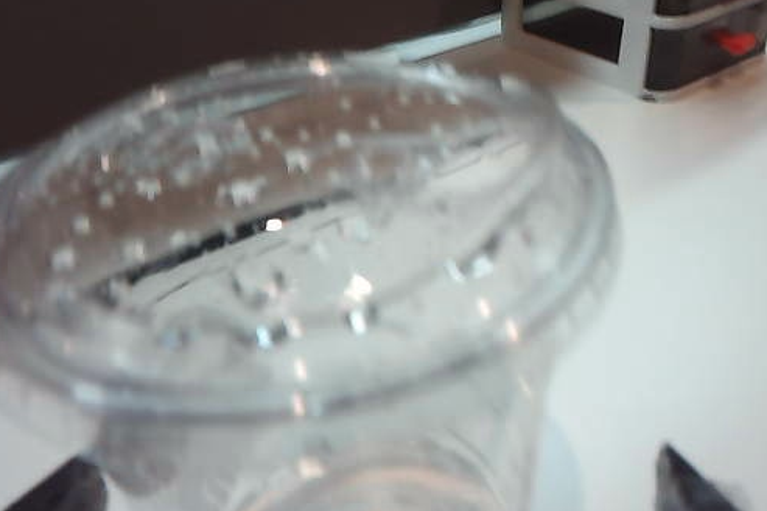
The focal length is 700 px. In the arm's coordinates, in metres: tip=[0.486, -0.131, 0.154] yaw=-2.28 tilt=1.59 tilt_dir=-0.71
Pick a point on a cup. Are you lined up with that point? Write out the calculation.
Cup: at (291, 285)
Spot straight below the gripper: below the picture
Gap right in the picture ≈ -0.070 m
Gap up in the picture ≈ 0.193 m
Picture right, in the arm's axes = (cos(yaw), sin(yaw)) = (cos(-2.28), sin(-2.28)) = (-0.651, -0.759)
Picture up, in the arm's axes = (-sin(yaw), cos(yaw)) = (0.759, -0.651)
Move = gap right · picture right + gap up · picture up = -0.070 · (-0.651, -0.759) + 0.193 · (0.759, -0.651) = (0.192, -0.073) m
Target = tip + move = (0.486, -0.131) + (0.192, -0.073) = (0.678, -0.204) m
Distance to move = √(0.192² + (-0.073)²) = 0.205 m
Lined up (within 0.02 m)? 0.205 ≥ 0.02, so no
